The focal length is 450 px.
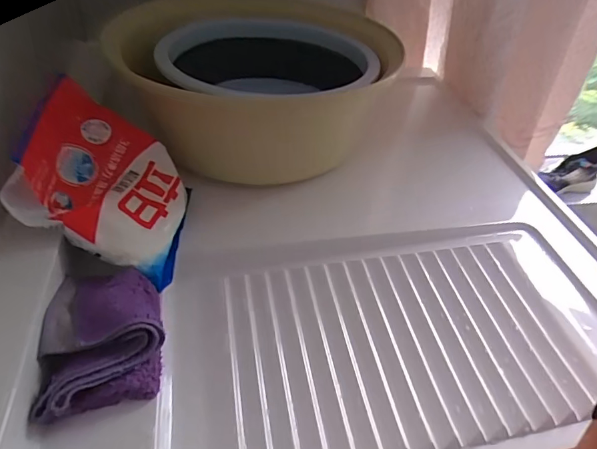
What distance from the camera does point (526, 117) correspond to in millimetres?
782

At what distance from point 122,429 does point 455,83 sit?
69.6cm

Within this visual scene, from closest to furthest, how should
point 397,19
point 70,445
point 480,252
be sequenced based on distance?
point 70,445 → point 480,252 → point 397,19

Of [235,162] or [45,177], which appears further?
[235,162]

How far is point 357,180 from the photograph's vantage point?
59.8 centimetres

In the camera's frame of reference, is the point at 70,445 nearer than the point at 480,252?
Yes

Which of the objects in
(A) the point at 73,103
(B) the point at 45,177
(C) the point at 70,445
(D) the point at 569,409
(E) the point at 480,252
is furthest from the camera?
(E) the point at 480,252

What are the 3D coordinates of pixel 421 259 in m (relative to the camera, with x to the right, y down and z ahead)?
(0.141, 0.040, 0.507)

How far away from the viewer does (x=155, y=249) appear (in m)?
0.442

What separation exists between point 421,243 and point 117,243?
13.18 inches

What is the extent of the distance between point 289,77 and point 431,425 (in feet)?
1.823

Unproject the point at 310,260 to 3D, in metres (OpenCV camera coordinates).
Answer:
(0.014, 0.040, 0.506)

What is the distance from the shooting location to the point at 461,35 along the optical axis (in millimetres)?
711

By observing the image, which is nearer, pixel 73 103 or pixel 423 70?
pixel 73 103

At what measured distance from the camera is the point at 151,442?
33.8cm

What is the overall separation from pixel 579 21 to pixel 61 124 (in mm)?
744

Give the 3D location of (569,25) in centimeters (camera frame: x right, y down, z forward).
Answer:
(42.1, -30.8, 68.2)

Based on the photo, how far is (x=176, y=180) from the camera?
1.654ft

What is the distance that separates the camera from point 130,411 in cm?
35.2

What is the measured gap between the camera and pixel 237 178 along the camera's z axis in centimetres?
56.4

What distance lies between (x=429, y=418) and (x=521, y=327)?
140mm

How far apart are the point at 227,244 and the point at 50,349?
0.204 meters

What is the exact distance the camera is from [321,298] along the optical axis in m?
0.472
